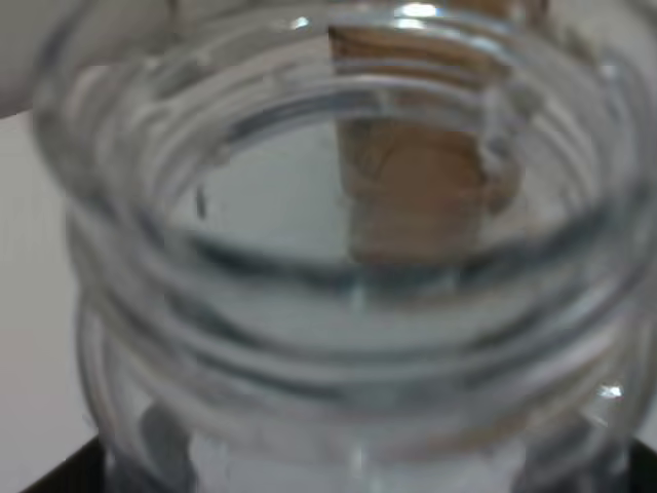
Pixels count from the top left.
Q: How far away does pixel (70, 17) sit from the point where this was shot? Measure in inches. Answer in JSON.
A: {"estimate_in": 12.3}
